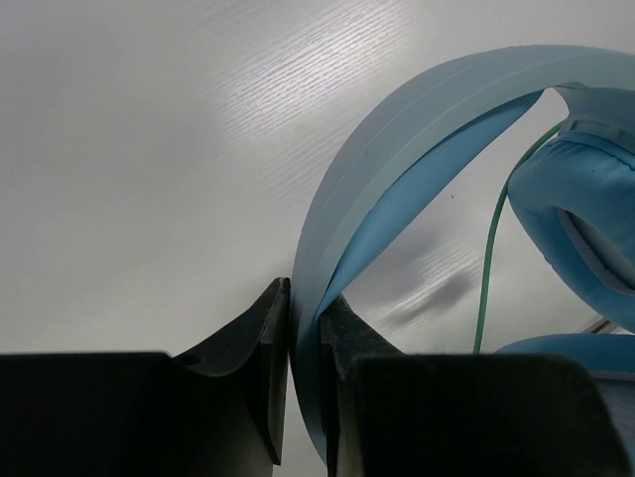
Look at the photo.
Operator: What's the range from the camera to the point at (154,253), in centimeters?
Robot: 29.2 centimeters.
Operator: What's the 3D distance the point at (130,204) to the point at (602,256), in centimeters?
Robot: 29.1 centimeters.
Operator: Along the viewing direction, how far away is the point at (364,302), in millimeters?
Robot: 317 millimeters.
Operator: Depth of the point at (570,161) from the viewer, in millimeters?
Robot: 148 millimeters.
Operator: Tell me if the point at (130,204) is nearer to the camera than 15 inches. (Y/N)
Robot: Y.
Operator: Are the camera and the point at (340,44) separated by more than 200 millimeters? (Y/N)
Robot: Y.
